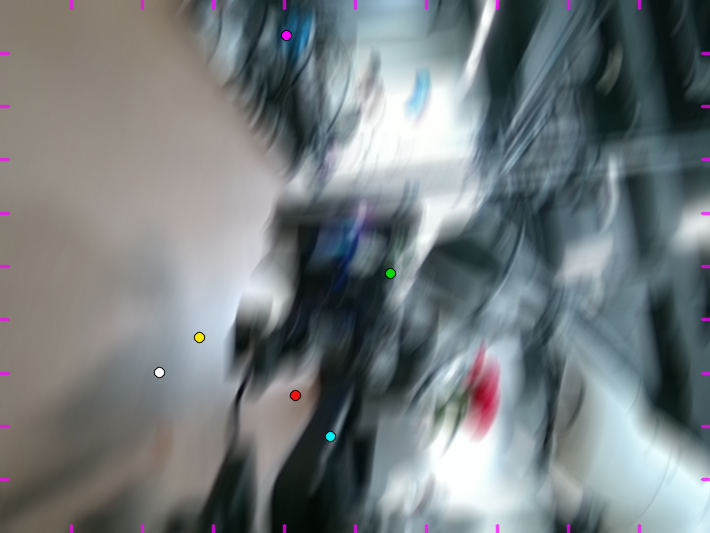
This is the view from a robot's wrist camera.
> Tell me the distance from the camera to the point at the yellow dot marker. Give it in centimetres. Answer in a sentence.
The point at the yellow dot marker sits 52.1 cm from the camera.
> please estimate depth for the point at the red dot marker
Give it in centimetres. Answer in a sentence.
The point at the red dot marker lies at roughly 94.4 cm from the camera.
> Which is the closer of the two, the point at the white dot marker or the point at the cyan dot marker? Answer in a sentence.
Between the point at the cyan dot marker and the point at the white dot marker, the nearer to the camera turns out to be the point at the cyan dot marker.
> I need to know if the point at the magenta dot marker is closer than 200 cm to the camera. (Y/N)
Y
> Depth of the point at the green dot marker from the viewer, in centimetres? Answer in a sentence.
From the viewpoint of this photo, the point at the green dot marker is 36.6 cm away.
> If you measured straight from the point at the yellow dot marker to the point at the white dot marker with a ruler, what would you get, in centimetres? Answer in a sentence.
As the crow flies, the point at the yellow dot marker to the point at the white dot marker is 10.3 cm.
